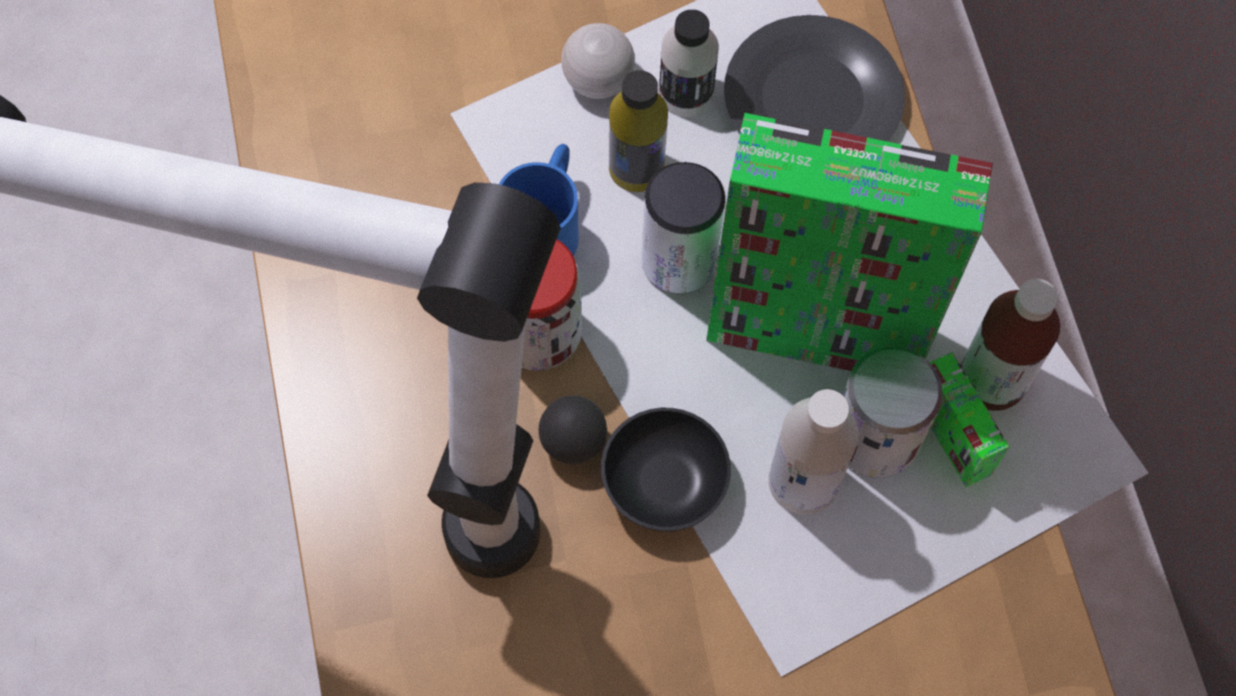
The bottle at (1013, 344) appears at a camera distance of 4.5 feet.
From the viewpoint of this photo, the box at (840, 243) is 4.2 feet away.
Of the can at (891, 409) and the spot at (1080, 363), the more distant from the viewpoint is the spot at (1080, 363).
From the lens, the spot at (702, 579) is about 4.6 feet away.
Comparing the spot at (1179, 317) and the spot at (873, 447), the smaller distance from the camera belongs to the spot at (873, 447).
Along the camera's viewing axis, the spot at (584, 404) is 4.7 feet out.
The spot at (752, 61) has a depth from the camera of 5.2 feet.
The camera depth at the spot at (1019, 230) is 7.5 feet.
